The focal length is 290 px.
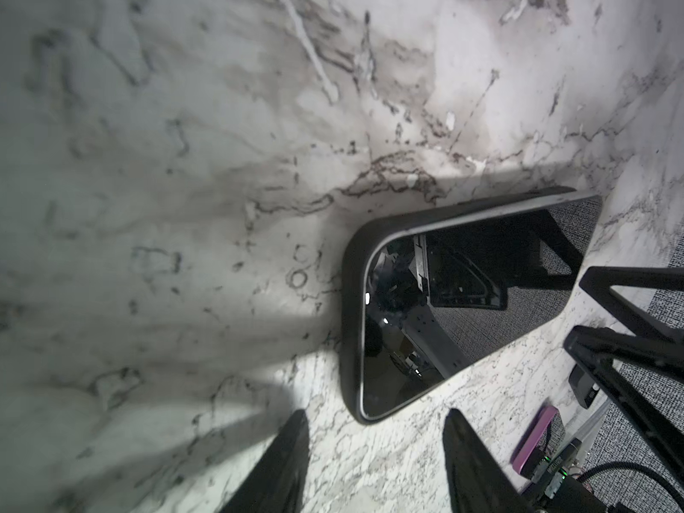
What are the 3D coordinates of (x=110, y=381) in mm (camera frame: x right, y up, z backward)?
(-51, -26, -69)

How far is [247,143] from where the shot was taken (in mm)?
68

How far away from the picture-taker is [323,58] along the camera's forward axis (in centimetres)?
7.1

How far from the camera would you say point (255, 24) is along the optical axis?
0.06 meters

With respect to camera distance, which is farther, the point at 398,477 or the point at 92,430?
the point at 398,477

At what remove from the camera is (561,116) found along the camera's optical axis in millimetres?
129

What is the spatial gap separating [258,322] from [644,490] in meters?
0.82

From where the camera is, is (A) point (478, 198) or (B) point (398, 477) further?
(B) point (398, 477)

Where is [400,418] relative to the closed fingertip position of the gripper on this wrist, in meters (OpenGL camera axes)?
(0.019, -0.020, -0.042)

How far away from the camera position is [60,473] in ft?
0.23

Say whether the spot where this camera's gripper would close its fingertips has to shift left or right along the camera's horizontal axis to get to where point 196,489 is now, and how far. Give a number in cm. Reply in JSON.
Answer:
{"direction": "left", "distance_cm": 5.3}

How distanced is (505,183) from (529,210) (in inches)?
0.68

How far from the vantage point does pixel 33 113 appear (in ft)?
0.17

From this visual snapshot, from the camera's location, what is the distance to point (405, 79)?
8.2 cm

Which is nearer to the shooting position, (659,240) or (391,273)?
(391,273)

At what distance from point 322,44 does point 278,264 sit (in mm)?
52

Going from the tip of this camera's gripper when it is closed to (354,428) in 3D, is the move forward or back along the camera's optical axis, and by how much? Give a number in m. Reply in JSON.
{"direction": "forward", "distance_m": 0.026}

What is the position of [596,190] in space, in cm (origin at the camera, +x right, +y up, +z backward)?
(17.1, 4.2, -17.5)

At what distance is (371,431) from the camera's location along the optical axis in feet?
0.41

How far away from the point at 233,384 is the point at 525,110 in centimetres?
14.4

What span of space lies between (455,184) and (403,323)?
0.174 feet

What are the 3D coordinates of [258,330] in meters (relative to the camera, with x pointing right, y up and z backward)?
(-0.023, -0.020, -0.084)

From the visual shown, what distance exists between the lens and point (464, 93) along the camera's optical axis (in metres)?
0.10

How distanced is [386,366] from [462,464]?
0.115 ft

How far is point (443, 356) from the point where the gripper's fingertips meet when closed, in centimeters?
4.1

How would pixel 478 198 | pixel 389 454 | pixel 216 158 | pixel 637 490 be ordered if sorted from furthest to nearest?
pixel 637 490 → pixel 389 454 → pixel 478 198 → pixel 216 158

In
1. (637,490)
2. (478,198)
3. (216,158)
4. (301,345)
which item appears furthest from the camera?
(637,490)
